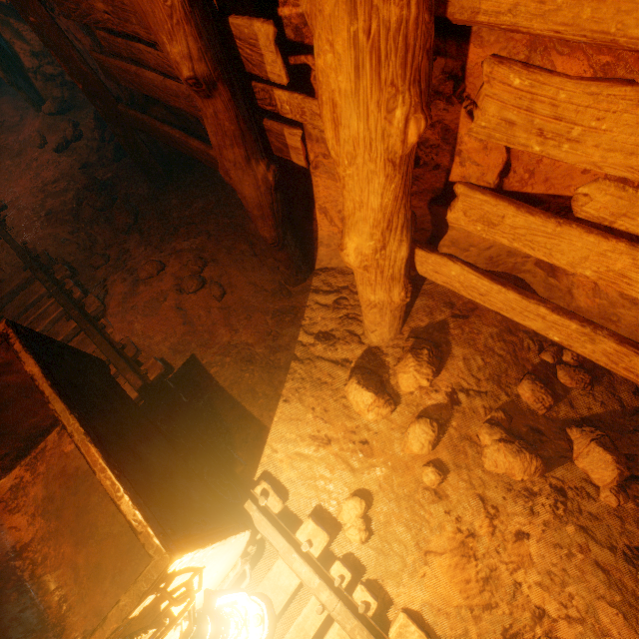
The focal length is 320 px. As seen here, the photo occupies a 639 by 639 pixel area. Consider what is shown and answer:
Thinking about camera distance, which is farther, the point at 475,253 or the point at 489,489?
the point at 475,253

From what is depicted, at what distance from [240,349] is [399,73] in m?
2.51

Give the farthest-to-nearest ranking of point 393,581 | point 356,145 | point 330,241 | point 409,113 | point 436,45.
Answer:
1. point 330,241
2. point 393,581
3. point 436,45
4. point 356,145
5. point 409,113

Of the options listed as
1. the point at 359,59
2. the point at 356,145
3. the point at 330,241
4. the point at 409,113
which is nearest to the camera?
the point at 359,59

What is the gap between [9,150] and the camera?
563 centimetres

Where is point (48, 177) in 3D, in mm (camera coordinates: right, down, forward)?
(-4196, -2202, 4945)

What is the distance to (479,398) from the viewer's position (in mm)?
2506

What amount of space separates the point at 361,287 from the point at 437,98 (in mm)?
1129

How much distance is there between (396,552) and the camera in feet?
7.28

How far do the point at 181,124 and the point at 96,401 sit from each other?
3838 mm

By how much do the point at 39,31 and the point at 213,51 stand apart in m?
2.68

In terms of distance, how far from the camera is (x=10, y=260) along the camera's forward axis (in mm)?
3996

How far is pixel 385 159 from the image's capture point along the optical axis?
4.09 ft

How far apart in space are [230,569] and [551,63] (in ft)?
9.63

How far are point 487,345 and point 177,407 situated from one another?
267cm

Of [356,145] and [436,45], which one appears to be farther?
[436,45]

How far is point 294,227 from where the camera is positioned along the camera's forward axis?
2.86 m

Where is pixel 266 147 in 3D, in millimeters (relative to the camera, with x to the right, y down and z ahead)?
(-363, -1172, 2174)

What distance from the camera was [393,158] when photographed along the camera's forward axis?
1.25 metres

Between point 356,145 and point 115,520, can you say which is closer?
point 356,145

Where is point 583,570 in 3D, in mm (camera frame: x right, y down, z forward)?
(1566, 1489, 1895)

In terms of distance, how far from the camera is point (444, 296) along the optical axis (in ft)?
9.05

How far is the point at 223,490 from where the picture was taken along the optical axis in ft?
7.01
